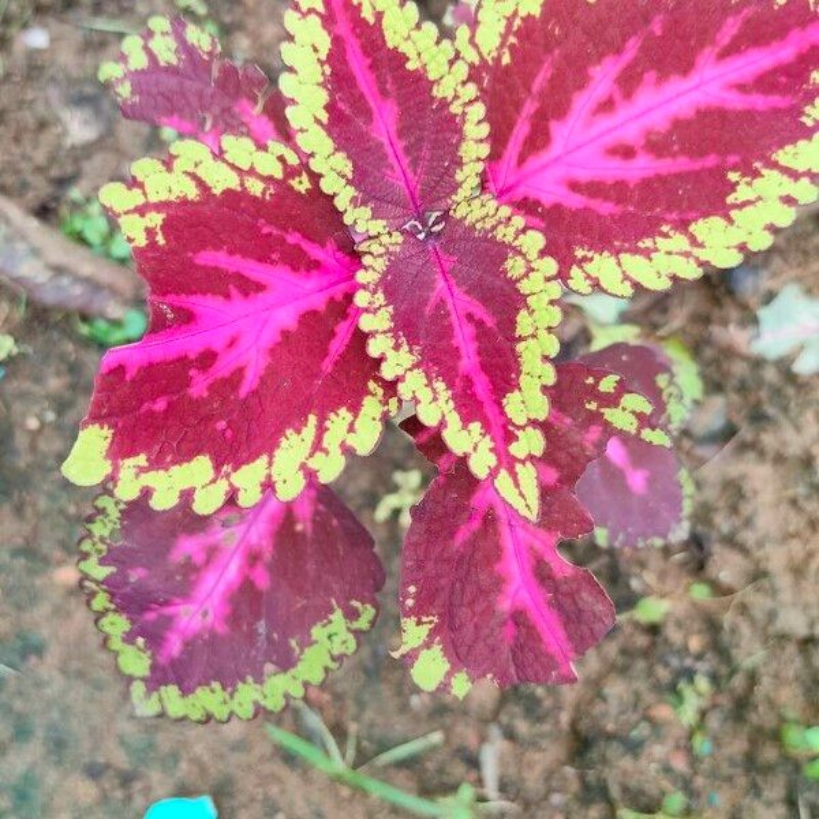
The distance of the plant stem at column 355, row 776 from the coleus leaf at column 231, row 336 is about 160 millimeters.
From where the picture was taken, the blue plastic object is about 382 millimeters away.
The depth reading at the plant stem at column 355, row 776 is 386 millimeters.
